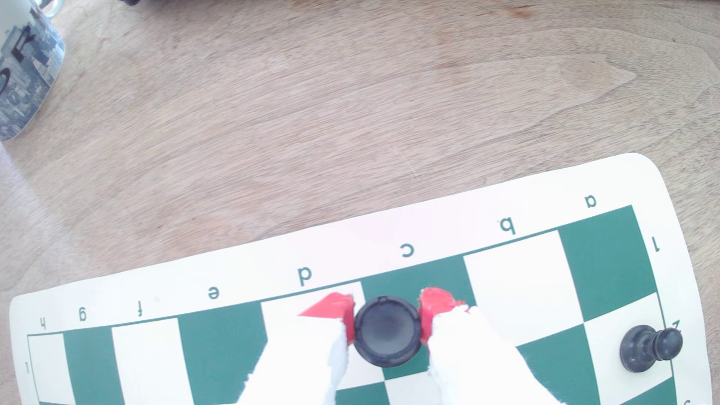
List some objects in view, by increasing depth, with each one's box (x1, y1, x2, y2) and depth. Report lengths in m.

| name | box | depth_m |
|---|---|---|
| black chess pawn | [620, 325, 683, 372] | 0.133 |
| green and white chessboard | [10, 154, 712, 405] | 0.157 |

